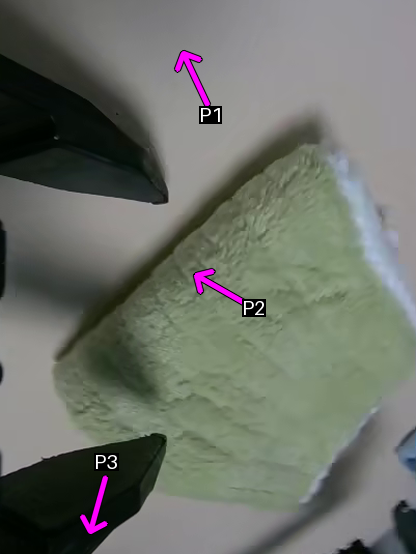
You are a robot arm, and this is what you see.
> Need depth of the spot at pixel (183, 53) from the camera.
4.4 inches.
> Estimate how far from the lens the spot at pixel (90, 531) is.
3.0 inches.
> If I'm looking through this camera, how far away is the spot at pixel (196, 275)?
5.2 inches.
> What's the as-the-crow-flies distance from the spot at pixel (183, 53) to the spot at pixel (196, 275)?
2.5 inches.
